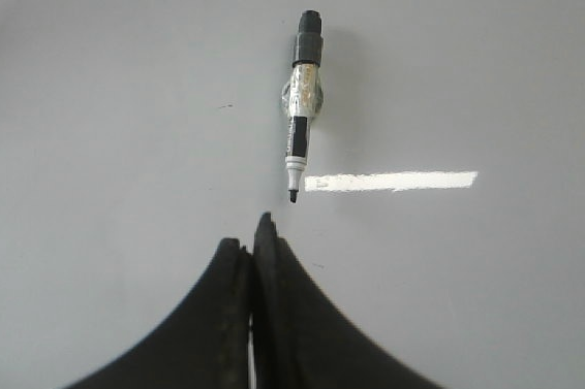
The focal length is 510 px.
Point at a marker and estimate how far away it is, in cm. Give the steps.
Pixel: (303, 93)
Edges: (302, 14), (302, 172)
Size in pixels = 172 − 14 = 158 px
Actual size ≈ 11.4 cm
Distance from the camera = focal length × actual size / size in pixels = 510 × 11.4 / 158 = 36.8 cm
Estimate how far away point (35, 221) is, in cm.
36.5
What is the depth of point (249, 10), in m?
0.382
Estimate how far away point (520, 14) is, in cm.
37.4
